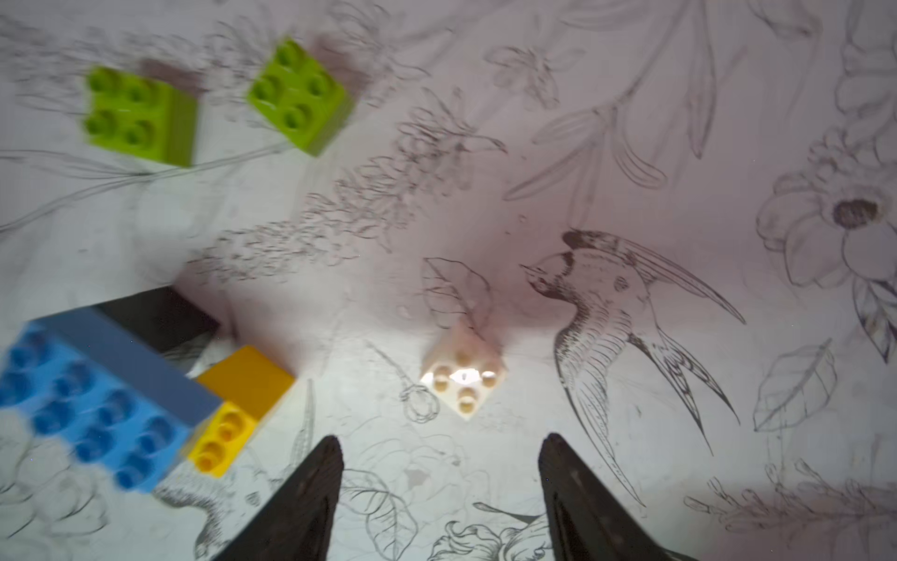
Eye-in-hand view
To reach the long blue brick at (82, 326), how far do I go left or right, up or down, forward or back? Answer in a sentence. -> Travel 5.3 inches left, 0.8 inches up and 1.3 inches forward.
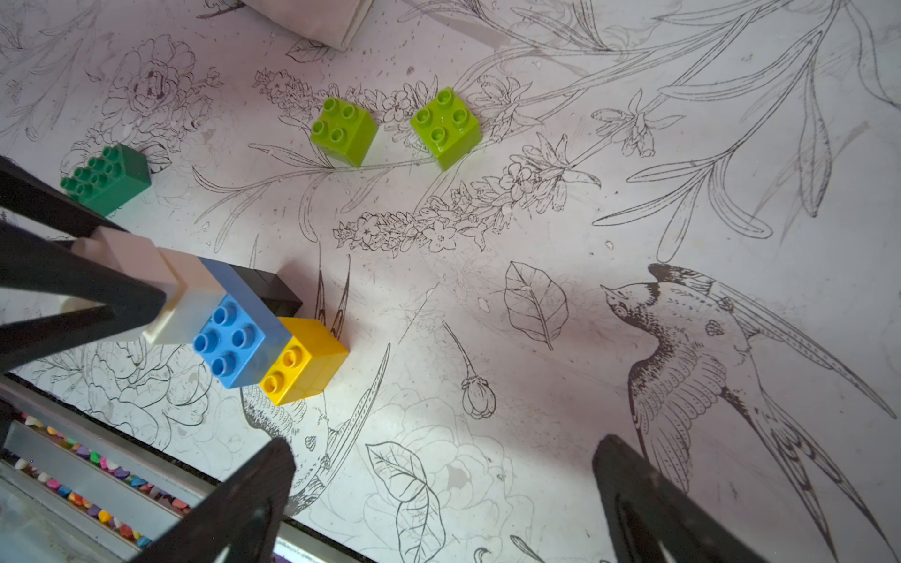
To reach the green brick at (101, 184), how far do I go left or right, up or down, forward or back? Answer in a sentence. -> Travel 10.9 inches left, 1.4 inches up and 7.6 inches forward.
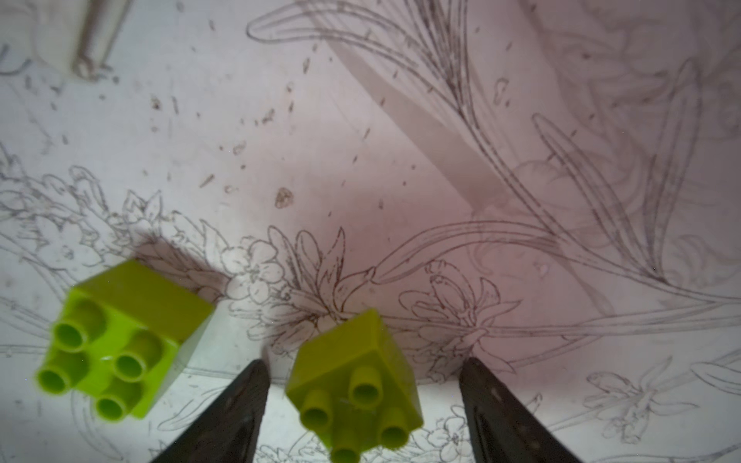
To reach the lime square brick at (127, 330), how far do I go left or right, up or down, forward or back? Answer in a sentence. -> Travel 2.6 inches left, 1.3 inches up and 0.4 inches back.
